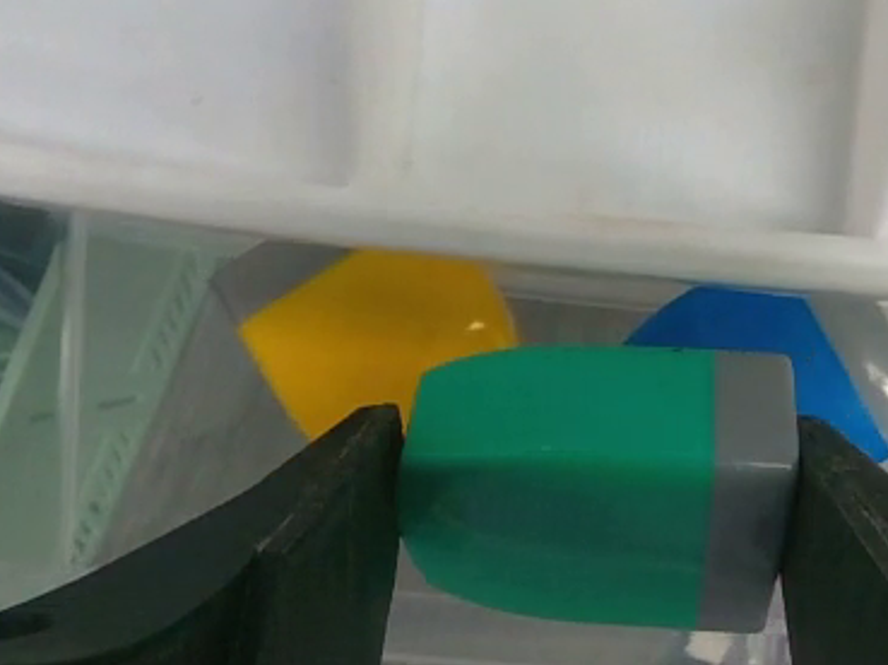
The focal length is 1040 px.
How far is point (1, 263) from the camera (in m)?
0.27
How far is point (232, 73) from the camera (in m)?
0.14
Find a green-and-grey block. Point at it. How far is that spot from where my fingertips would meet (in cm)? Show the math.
Where the fingertips would meet: at (576, 430), depth ≈ 14.9 cm
Green-and-grey block: at (569, 504), depth ≈ 13.0 cm
Forward = object depth - fingertip depth = 13.0 - 14.9 = -1.9 cm
Right of the fingertips ≈ -0.1 cm
Down from the fingertips ≈ 0.7 cm
Straight-line distance = sqrt(forward^2 + right^2 + down^2) = sqrt((-1.9)^2 + (-0.1)^2 + 0.7^2) = 2.0 cm
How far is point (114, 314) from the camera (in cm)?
30.4
